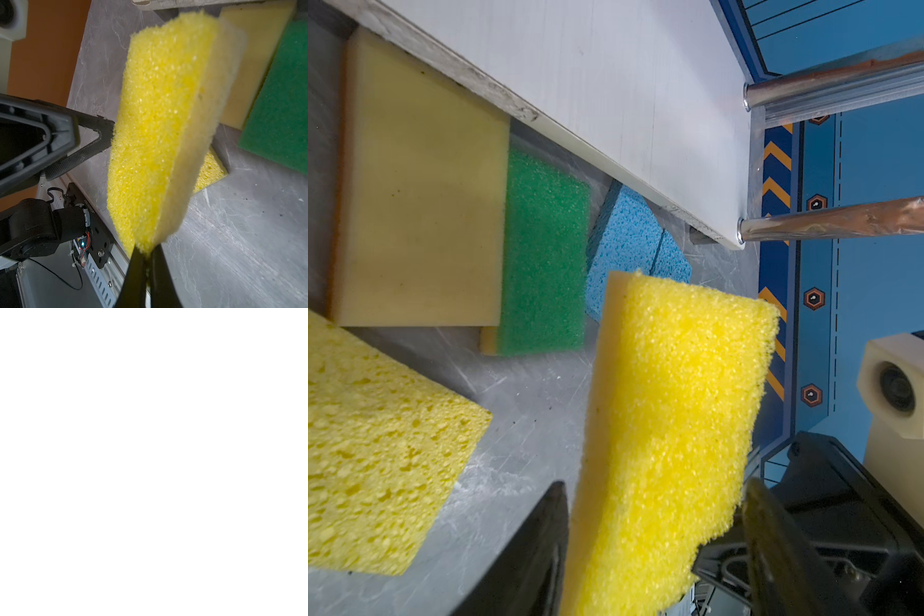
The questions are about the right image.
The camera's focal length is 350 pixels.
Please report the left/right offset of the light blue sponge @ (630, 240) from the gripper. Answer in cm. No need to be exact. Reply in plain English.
The side offset from the fingertips to the light blue sponge @ (630, 240) works out to 2 centimetres left.

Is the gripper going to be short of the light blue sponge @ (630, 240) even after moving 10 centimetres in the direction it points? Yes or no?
yes

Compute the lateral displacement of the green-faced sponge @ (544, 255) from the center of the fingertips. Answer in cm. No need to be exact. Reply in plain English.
Seen from the wrist camera, the green-faced sponge @ (544, 255) is offset from the fingertips by 7 centimetres left.

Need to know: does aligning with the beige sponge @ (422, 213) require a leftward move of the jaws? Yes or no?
yes

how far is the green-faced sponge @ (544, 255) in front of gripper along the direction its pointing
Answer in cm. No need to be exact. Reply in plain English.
The along-axis distance from the fingertips to the green-faced sponge @ (544, 255) works out to 15 centimetres.

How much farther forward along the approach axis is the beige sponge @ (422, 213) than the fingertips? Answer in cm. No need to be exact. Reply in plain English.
The axial distance from the jaws to the beige sponge @ (422, 213) is 10 centimetres.

